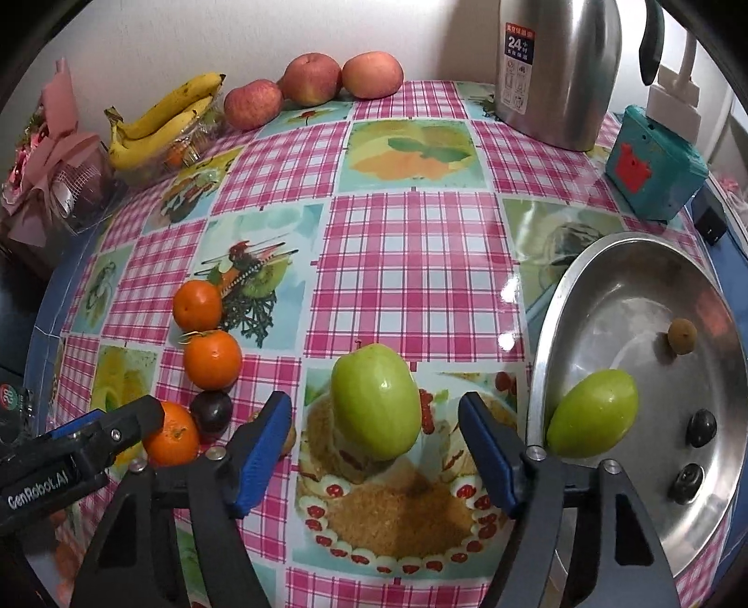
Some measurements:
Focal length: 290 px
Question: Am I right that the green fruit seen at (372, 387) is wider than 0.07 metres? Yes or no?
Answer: no

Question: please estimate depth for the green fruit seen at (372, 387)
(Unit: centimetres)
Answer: 10.9 centimetres

